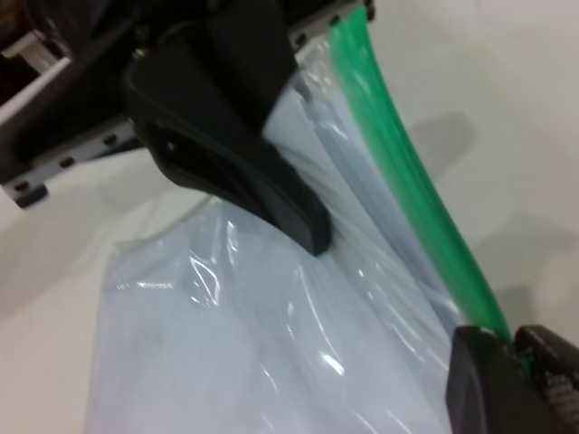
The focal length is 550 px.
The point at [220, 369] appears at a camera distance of 10.9 in.
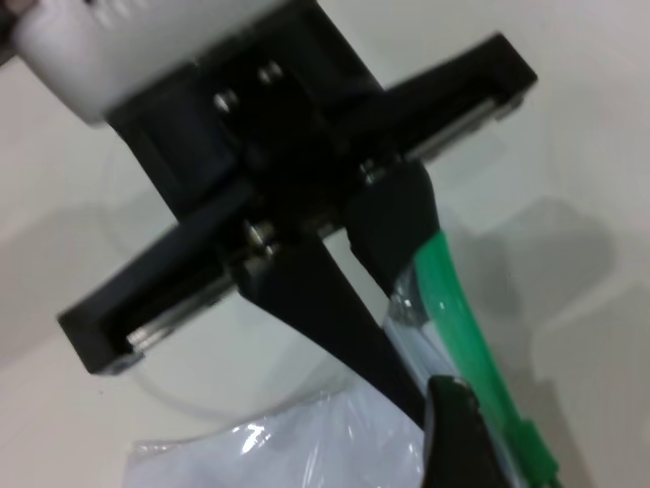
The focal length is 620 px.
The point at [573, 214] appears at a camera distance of 10.3 in.
